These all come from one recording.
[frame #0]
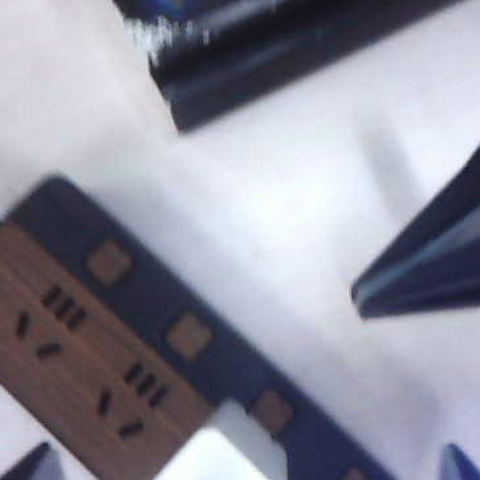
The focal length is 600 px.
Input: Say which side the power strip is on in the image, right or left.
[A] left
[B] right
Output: [A] left
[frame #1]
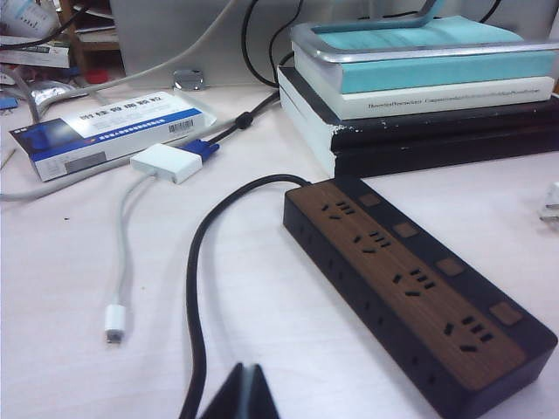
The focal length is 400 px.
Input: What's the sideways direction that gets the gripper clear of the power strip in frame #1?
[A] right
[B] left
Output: [B] left
